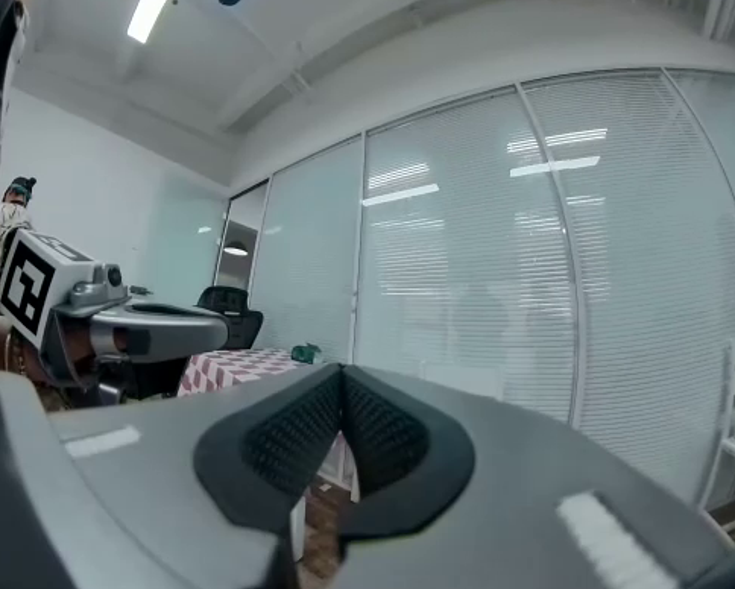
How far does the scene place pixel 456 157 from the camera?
3.699ft

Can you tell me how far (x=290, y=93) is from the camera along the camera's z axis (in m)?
2.064

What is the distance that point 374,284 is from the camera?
4.273 feet

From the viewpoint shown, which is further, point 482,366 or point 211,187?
point 211,187

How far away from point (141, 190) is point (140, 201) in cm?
12.6

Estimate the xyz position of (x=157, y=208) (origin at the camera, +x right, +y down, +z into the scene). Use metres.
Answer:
(-2.298, -0.854, 1.767)

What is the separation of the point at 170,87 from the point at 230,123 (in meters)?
0.990

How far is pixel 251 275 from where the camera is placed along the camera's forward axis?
1.906 metres

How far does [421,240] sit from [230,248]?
233.8cm

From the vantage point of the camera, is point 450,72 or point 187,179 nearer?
point 450,72

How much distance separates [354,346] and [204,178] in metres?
2.785

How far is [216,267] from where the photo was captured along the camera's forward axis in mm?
2454

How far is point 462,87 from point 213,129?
314.0cm

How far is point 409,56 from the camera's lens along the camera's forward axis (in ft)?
4.368

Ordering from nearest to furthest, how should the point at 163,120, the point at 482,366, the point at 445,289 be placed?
the point at 482,366, the point at 445,289, the point at 163,120

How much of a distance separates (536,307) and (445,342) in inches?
16.99

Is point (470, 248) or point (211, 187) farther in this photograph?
point (211, 187)

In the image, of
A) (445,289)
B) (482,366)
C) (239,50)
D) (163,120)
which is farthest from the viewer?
(163,120)

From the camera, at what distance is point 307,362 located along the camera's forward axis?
4.035 ft

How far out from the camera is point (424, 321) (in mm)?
1143

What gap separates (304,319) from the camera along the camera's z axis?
4.983 feet

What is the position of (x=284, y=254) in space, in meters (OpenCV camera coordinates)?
(-0.656, -0.309, 1.714)

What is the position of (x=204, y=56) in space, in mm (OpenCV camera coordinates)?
(-1812, -2637, 1313)
